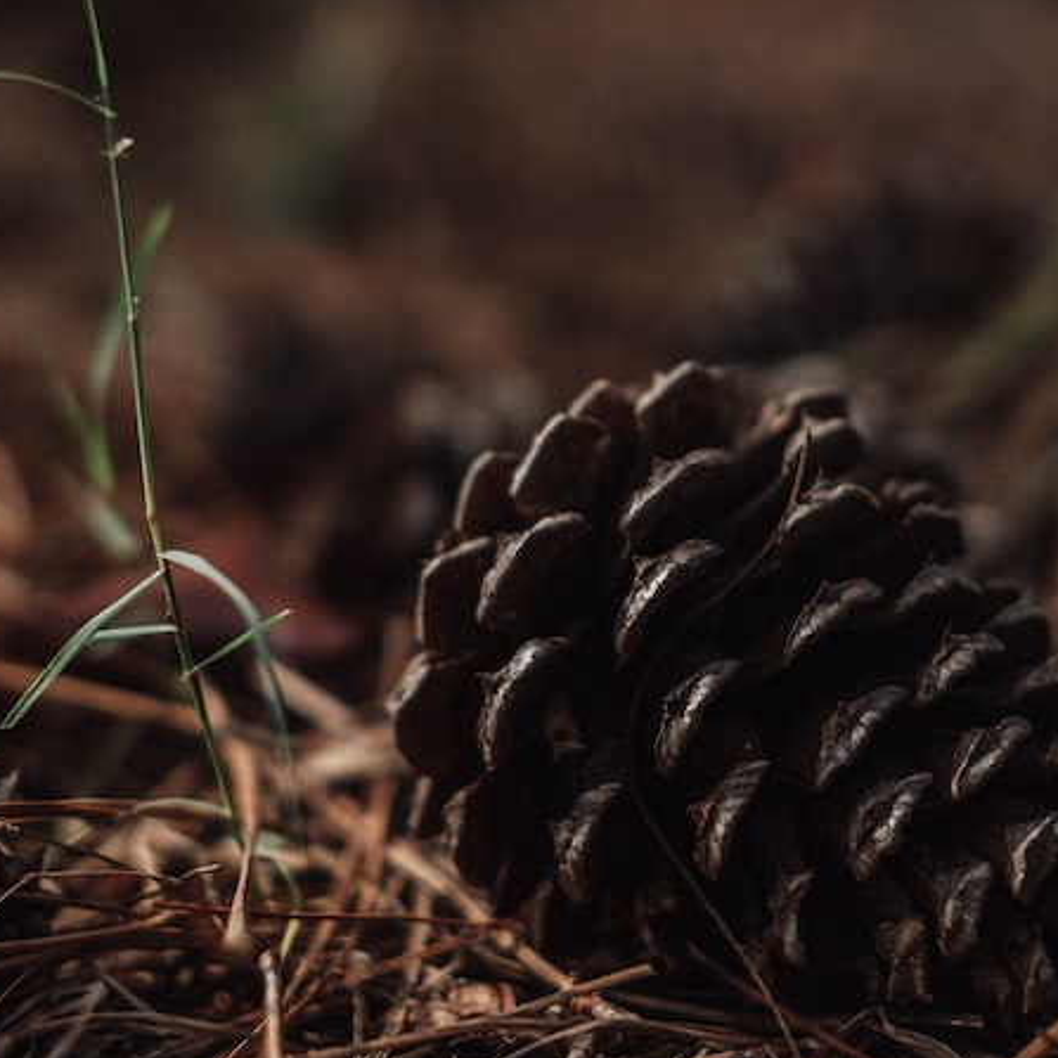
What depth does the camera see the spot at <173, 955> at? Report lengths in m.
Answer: 0.228m
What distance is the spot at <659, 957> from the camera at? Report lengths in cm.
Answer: 22.9cm
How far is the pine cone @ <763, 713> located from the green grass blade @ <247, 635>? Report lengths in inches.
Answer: 2.2in
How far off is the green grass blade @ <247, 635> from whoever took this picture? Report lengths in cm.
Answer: 21.8cm
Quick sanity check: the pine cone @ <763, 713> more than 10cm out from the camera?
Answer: yep
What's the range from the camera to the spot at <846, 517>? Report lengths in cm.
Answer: 23.3cm
